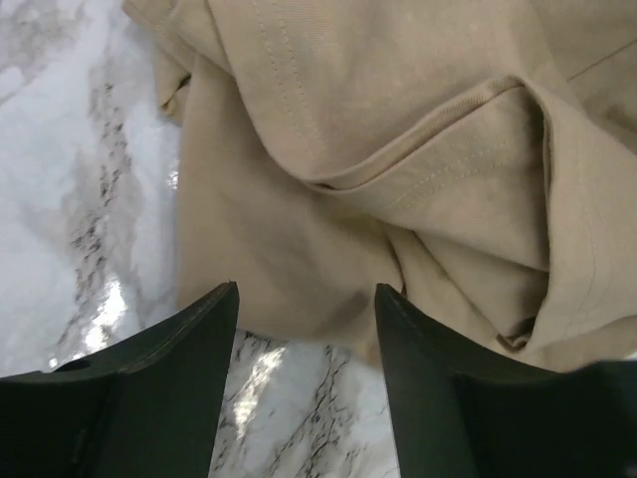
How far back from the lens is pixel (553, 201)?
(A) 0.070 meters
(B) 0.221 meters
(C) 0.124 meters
(C)

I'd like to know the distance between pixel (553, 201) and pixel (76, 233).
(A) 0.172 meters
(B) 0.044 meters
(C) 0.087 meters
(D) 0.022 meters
(A)

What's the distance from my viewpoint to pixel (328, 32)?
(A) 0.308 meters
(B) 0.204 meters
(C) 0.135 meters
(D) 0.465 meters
(C)

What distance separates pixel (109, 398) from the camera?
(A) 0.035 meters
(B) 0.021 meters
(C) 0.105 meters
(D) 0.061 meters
(D)

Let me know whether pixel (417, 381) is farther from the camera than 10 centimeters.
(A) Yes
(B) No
(B)

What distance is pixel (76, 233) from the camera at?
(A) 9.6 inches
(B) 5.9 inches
(B)

